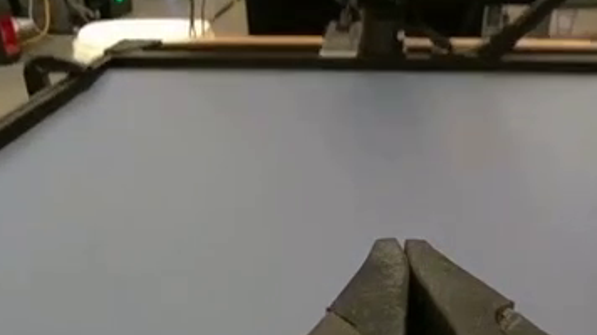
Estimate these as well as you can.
depth from camera for point (547, 111)
Roughly is fine. Spell it out. fifty-eight centimetres
Estimate depth: point (128, 47). Roughly is fine. Spell it out. eighty-six centimetres
what depth is point (463, 20) at
Roughly is fine. Spell it out. one hundred ten centimetres
i need the depth for point (260, 307)
Roughly is fine. Spell it out. thirty-three centimetres
I'd like to know which is nearer the camera: point (448, 168) or point (565, 233). point (565, 233)
Please tell me the depth of point (364, 92) as seen from the camera. Roughly is fine. Spell it out. sixty-eight centimetres
